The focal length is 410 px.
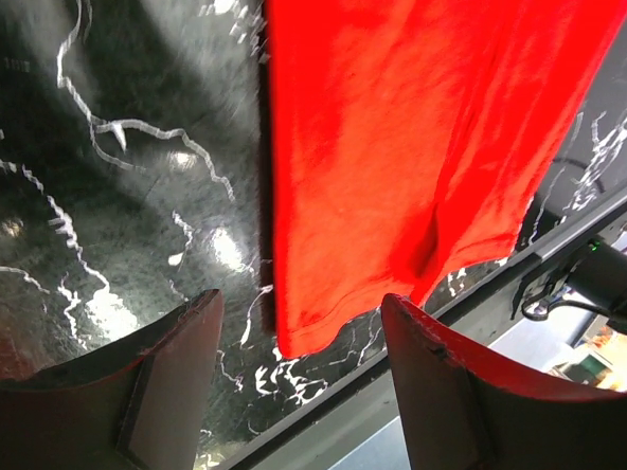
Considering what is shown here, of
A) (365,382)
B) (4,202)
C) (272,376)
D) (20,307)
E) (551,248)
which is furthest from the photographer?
(551,248)

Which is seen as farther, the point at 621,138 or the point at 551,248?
the point at 551,248

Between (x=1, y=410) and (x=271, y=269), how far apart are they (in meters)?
0.161

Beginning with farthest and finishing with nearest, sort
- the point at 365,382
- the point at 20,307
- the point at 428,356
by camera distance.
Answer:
the point at 365,382
the point at 20,307
the point at 428,356

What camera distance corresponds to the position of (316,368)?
11.53 inches

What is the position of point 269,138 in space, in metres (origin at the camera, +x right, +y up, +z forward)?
(-0.017, 0.038, 0.162)

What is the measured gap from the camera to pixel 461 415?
74 mm

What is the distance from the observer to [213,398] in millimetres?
242

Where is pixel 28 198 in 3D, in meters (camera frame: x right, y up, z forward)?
(-0.088, 0.011, 0.124)

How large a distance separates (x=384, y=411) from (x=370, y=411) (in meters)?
0.031

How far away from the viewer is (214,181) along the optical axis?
0.159 metres

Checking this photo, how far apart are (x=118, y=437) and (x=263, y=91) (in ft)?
0.392

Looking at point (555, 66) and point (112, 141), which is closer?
point (112, 141)

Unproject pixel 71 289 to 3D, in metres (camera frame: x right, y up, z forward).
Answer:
(-0.090, -0.020, 0.150)

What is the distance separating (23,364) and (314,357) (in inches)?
6.82

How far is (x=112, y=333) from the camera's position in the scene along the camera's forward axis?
0.565 ft

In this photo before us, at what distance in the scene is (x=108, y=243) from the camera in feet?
0.486

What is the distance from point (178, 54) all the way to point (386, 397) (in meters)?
0.367

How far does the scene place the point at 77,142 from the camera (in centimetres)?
12.4

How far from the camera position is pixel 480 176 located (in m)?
0.242

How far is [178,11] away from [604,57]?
254 millimetres

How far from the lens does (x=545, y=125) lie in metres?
0.254

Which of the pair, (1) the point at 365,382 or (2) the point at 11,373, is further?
(1) the point at 365,382
